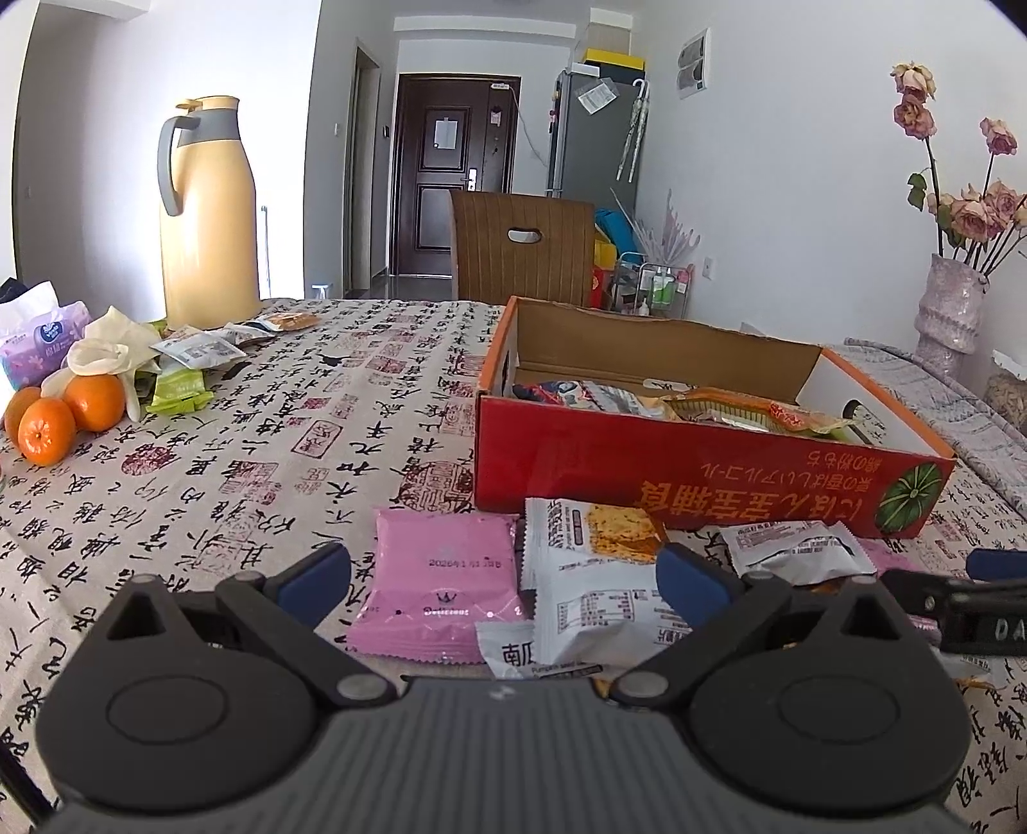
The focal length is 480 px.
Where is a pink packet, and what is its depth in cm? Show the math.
Position in the image: (443, 571)
Opposite edges: (373, 583), (517, 590)
Size in pixels = sqrt((517 - 373)^2 + (590 - 583)^2) = 144 px
Actual size: about 5.8 cm
Depth = focal length * actual size / size in pixels = 480 * 5.8 / 144 = 19.3 cm
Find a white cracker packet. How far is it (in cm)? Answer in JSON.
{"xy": [508, 644], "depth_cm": 16.2}
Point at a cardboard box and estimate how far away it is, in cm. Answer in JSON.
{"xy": [693, 476], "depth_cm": 23.3}
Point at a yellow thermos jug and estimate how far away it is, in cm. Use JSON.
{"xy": [205, 178], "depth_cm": 43.0}
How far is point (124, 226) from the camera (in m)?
2.142
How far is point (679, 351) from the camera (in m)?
0.425
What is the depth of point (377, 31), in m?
2.744
